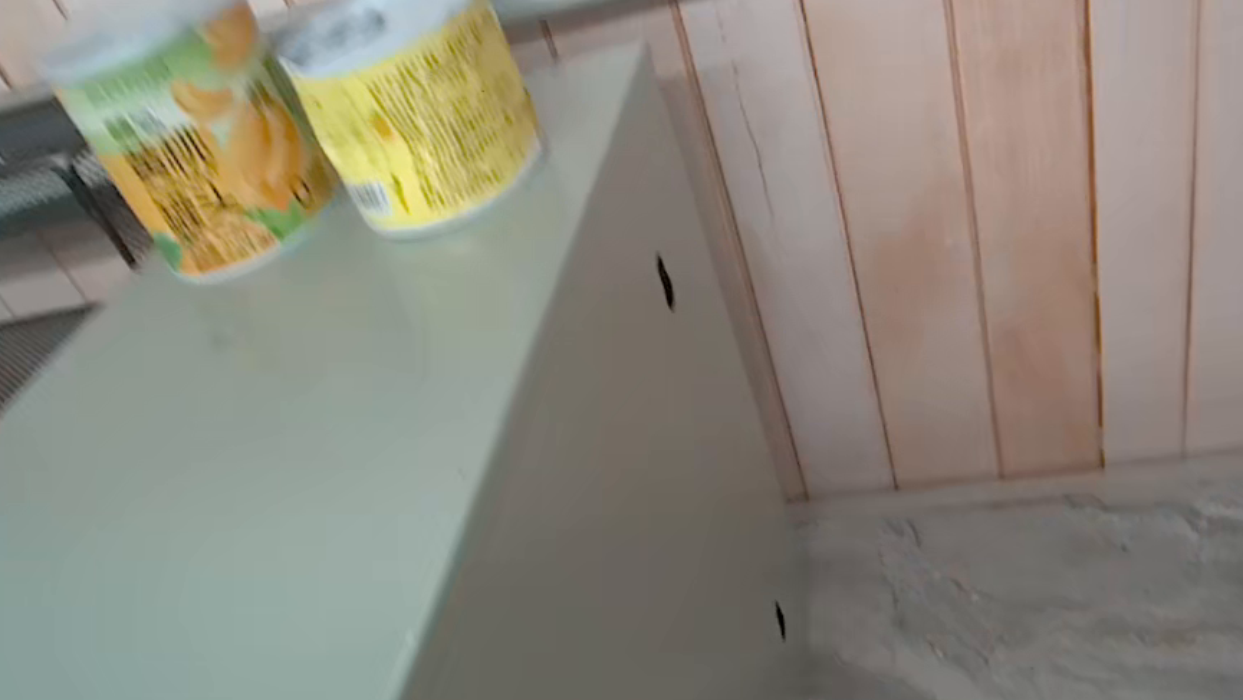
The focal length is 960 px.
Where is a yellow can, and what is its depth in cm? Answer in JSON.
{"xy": [400, 62], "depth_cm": 31.0}
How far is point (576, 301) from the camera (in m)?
0.30
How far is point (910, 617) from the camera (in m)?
0.59
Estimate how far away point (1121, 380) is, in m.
0.61
